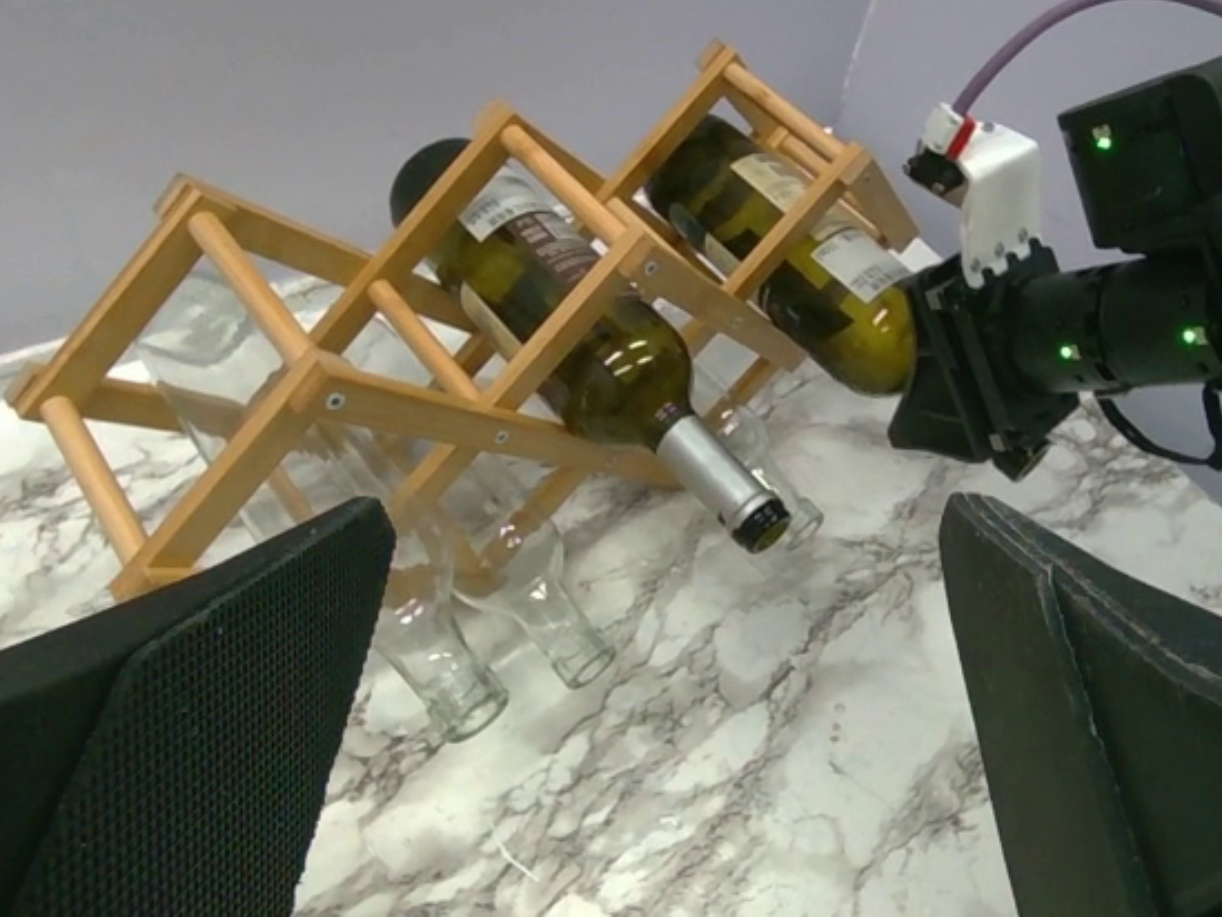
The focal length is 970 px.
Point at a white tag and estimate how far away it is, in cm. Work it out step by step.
Position in the image: (849, 254)
Edges: (826, 234), (889, 288)
Size in the image = √((889 − 826)² + (288 − 234)²) = 83 px
Physical size ≈ 4.6 cm
Depth = focal length × physical size / size in the image = 970 × 4.6 / 83 = 53.8 cm
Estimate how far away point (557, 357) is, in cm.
44.8
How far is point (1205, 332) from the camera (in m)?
0.374
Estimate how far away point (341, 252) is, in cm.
46.8
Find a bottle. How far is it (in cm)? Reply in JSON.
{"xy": [724, 188], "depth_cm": 56.9}
